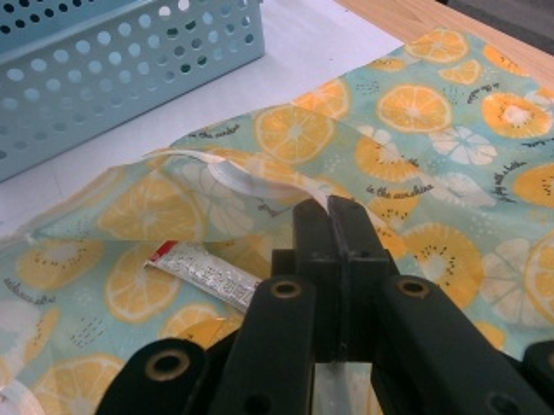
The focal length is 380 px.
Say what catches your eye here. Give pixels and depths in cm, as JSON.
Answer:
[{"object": "tube", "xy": [203, 274], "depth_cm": 20.0}]

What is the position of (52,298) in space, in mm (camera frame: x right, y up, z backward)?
(-131, -53, -224)

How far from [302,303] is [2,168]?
29.7 cm

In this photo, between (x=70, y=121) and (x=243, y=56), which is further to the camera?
(x=243, y=56)

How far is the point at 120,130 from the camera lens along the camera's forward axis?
0.997 feet

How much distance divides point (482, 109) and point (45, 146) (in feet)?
1.046

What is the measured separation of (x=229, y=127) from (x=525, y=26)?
4.971ft

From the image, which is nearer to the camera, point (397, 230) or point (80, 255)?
point (397, 230)

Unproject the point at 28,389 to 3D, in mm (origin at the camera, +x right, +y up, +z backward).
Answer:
(-122, -90, -189)

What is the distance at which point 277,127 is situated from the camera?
0.249 meters

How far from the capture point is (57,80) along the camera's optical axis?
257mm

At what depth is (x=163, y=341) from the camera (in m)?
0.063

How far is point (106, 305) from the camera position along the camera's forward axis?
0.217 meters

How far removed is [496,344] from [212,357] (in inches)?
6.41

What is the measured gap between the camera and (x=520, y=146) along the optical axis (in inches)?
9.21

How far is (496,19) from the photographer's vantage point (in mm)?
1340

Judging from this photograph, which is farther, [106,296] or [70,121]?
[70,121]

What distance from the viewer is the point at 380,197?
0.205 metres
